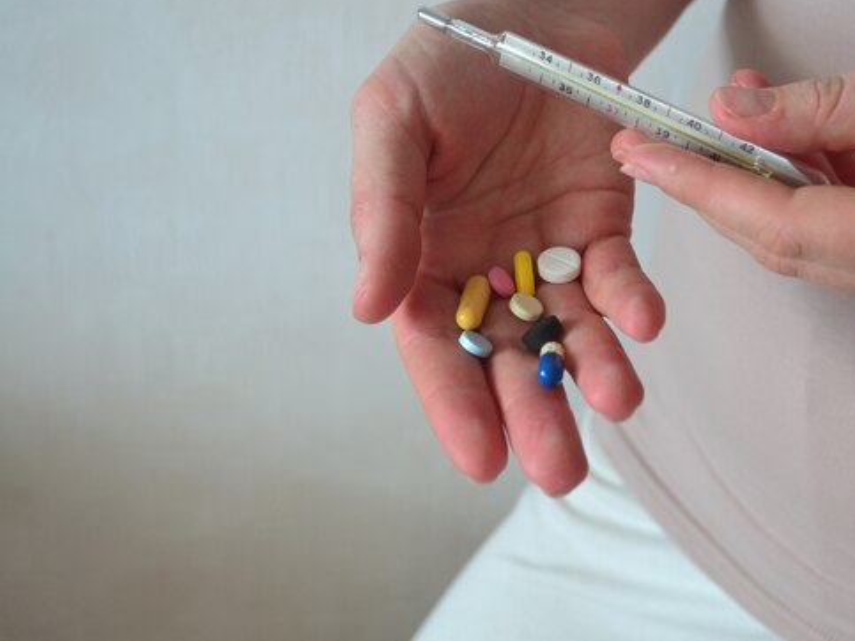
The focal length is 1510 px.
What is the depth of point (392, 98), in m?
0.406
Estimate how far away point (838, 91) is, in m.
0.363
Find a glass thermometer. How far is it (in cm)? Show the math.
Location: (623, 103)
Edge pixels: (418, 15), (825, 181)
Size in the image = sqrt((825 - 418)^2 + (181 - 15)^2) = 440 px
Actual size ≈ 12.0 cm
Distance = focal length * actual size / size in the image = 1510 * 12.0 / 440 = 41.2 cm
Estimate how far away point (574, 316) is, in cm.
39.9
